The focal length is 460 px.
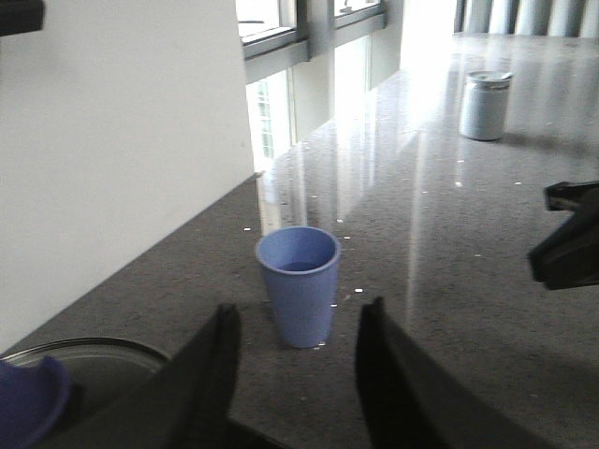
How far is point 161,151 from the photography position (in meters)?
0.625

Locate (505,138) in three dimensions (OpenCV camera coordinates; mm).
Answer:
(439, -143, 991)

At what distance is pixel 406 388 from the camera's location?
80 millimetres

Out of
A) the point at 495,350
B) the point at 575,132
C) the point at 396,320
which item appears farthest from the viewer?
the point at 575,132

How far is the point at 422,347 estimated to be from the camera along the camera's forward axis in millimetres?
477

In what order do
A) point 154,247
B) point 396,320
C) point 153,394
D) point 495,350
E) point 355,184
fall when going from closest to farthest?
point 153,394
point 495,350
point 396,320
point 154,247
point 355,184

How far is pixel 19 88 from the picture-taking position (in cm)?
44.2

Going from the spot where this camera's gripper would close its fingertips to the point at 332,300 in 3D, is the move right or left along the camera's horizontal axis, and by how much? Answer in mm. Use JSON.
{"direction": "right", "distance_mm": 33}

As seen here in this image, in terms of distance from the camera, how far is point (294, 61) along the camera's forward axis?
1653mm

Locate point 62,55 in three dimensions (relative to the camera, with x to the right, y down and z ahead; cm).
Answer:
(-24.2, -15.3, 47.3)

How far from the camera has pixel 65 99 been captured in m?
0.486

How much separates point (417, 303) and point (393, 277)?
0.053 metres

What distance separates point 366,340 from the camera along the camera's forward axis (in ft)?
0.349

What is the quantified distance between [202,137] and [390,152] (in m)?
0.413

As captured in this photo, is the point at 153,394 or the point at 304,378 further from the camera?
the point at 304,378

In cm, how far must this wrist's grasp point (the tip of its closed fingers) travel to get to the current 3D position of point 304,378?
35.4

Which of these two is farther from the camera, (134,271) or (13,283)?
(134,271)

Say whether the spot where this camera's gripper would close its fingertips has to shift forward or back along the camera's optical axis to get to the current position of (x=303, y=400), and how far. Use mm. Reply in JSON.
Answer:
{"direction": "forward", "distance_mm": 306}

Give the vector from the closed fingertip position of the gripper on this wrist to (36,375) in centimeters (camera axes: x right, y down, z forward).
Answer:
(-12.1, 4.5, 9.8)

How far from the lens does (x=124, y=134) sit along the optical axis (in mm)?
564

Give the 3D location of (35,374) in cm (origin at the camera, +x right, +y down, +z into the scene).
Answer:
(-12.2, 7.8, 21.5)

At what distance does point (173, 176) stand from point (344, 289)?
0.291m

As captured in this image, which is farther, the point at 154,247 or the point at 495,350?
the point at 154,247

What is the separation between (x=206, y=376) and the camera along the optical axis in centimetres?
8.2

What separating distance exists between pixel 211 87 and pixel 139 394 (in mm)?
658

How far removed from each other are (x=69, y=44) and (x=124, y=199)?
0.632 feet

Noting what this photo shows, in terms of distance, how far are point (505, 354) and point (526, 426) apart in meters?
0.083
